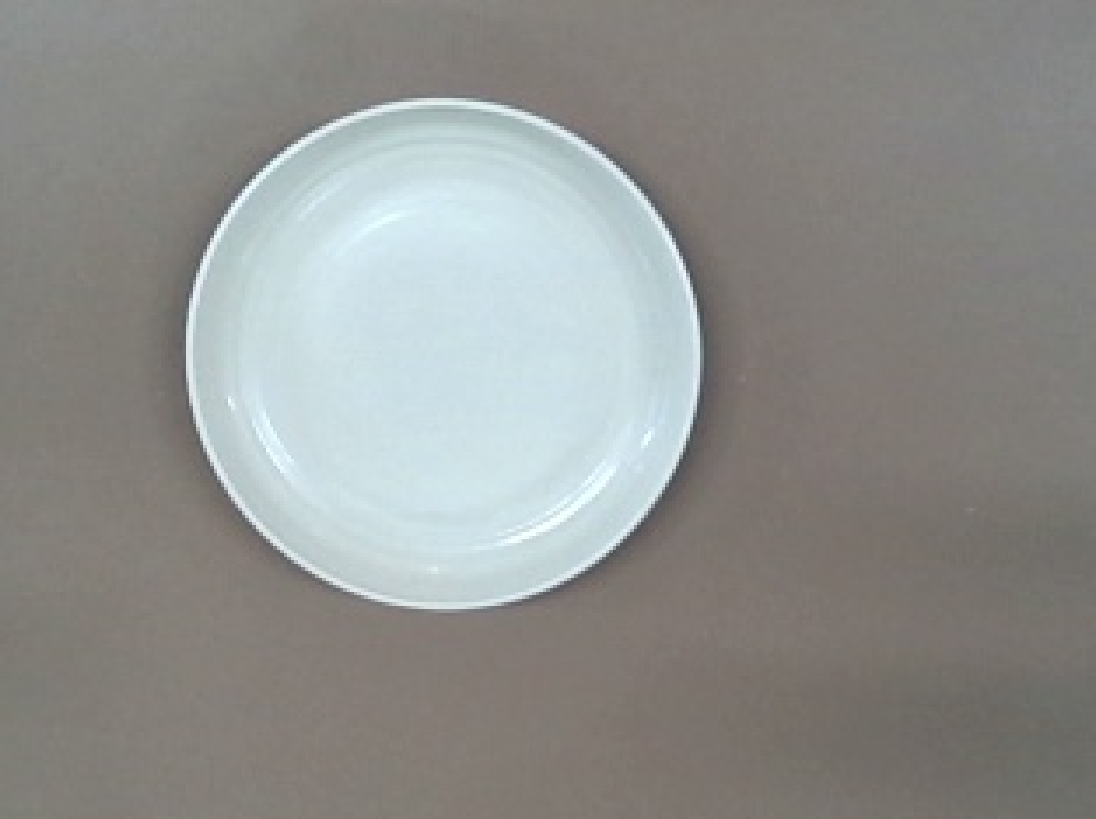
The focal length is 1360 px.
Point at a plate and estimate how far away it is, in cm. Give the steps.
Position in the image: (442, 344)
Edges: (187, 353), (698, 353)
Size in pixels = 698 − 187 = 511 px
Actual size ≈ 19.9 cm
Depth = focal length × actual size / size in pixels = 1360 × 19.9 / 511 = 53.0 cm
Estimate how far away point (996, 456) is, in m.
0.546
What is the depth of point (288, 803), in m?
0.586
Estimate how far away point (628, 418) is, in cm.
54.0
